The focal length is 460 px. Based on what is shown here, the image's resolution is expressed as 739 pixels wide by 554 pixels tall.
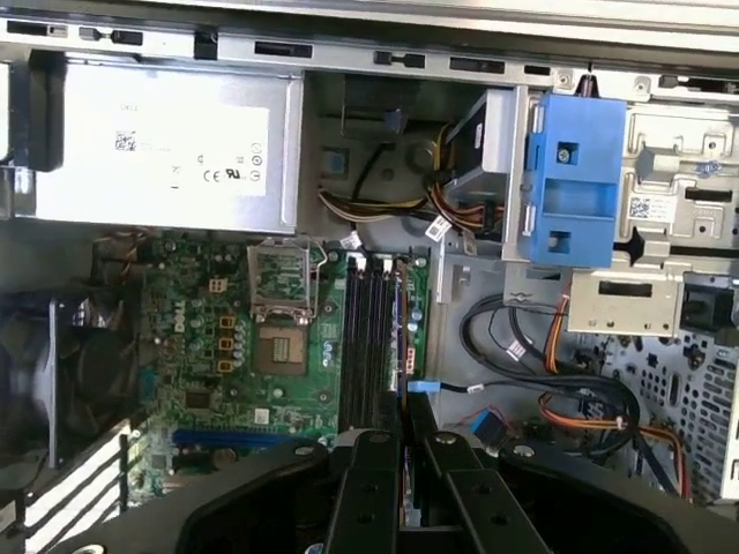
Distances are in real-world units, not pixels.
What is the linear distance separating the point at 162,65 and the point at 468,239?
227mm

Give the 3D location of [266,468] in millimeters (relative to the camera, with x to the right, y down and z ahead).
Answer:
(-23, 41, 100)

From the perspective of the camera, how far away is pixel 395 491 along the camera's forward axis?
0.09m

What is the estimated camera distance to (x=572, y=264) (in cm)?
22.4

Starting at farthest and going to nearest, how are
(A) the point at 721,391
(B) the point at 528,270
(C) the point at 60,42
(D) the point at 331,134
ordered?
(D) the point at 331,134 → (B) the point at 528,270 → (A) the point at 721,391 → (C) the point at 60,42

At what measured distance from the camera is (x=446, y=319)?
1.292 feet

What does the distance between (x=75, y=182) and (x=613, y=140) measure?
0.867 ft

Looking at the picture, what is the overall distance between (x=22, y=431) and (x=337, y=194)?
0.845ft

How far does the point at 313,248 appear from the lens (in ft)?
1.21

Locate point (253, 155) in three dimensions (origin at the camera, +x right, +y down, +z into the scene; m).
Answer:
(-0.058, -0.063, 0.225)

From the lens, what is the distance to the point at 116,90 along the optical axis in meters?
0.22

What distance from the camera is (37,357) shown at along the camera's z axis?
23.5 centimetres

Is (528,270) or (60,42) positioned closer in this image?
(60,42)

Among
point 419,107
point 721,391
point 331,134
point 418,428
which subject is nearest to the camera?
point 418,428

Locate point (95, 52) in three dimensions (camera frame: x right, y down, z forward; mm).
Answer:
(-129, -108, 211)

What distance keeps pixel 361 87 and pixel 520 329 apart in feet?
0.76

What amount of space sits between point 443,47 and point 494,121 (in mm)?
43

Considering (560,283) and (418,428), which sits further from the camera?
(560,283)

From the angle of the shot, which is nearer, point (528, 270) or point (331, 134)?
point (528, 270)

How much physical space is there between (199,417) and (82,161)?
23.5cm

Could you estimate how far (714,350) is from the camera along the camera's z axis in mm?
261

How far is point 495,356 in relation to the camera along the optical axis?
398mm

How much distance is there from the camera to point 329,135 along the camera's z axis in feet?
1.22
